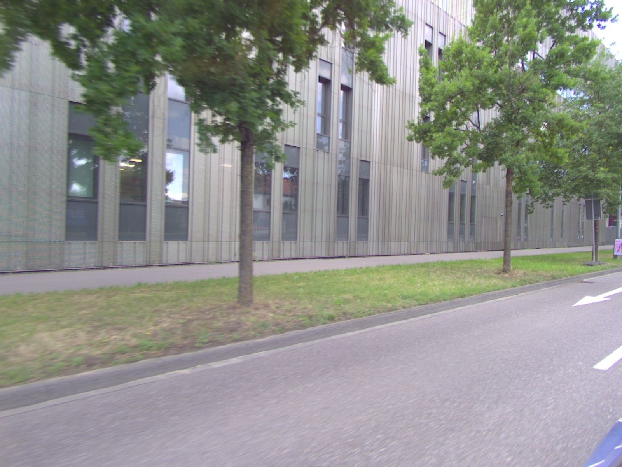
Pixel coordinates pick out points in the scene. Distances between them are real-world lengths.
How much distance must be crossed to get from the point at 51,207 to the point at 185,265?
3.84 m

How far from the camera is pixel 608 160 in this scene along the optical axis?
18463 mm

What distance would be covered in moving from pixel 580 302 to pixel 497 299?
1728 mm

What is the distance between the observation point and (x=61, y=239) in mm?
10538

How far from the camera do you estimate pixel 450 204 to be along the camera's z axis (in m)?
23.2

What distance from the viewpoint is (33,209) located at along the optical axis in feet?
33.3

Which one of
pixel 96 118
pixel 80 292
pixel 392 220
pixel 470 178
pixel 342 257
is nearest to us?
pixel 96 118

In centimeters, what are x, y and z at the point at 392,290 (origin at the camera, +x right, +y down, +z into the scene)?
(185, 124, 876)

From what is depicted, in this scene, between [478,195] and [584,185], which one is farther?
[478,195]

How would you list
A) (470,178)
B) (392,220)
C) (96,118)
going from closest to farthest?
(96,118), (392,220), (470,178)

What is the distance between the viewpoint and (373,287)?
29.6 ft

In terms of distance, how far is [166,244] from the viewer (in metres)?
12.3

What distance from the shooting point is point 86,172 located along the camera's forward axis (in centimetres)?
1111

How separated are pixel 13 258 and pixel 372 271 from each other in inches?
385

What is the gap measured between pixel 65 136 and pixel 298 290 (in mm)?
7636

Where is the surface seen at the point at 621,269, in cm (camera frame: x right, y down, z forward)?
(1314, 148, 1601)

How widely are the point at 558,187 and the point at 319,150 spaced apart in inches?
445

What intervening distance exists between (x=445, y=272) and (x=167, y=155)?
969cm

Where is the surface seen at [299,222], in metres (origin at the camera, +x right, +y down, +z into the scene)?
(-0.46, -0.41, 15.65)

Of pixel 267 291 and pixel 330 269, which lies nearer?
pixel 267 291

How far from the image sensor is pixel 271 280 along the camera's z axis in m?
9.75

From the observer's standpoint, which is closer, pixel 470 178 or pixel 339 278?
pixel 339 278

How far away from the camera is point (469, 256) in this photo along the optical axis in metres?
20.2
